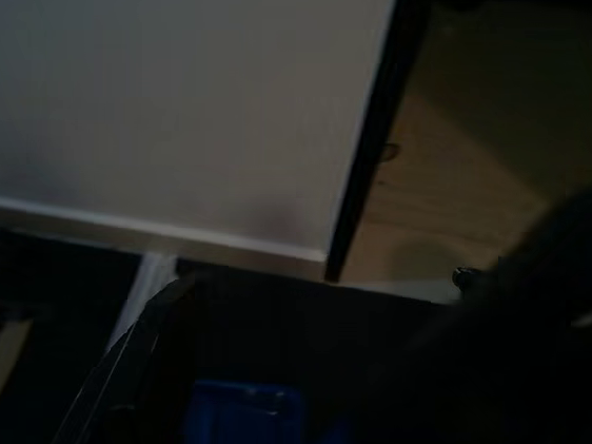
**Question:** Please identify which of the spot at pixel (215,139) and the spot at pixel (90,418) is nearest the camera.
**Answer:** the spot at pixel (90,418)

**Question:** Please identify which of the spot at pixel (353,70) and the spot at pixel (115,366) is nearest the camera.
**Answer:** the spot at pixel (115,366)

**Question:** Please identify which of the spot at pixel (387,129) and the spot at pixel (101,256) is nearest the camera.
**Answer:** the spot at pixel (387,129)

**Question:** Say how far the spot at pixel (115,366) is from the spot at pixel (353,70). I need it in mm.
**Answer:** 414 millimeters

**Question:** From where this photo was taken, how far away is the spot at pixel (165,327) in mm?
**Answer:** 83 millimeters

